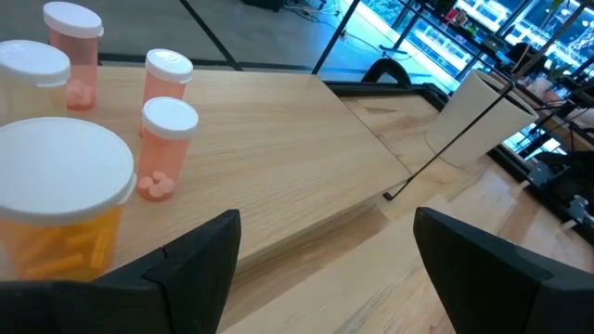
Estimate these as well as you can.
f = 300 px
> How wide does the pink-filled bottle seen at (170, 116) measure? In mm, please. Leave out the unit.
23
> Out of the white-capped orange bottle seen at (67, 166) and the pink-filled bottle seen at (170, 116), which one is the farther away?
pink-filled bottle
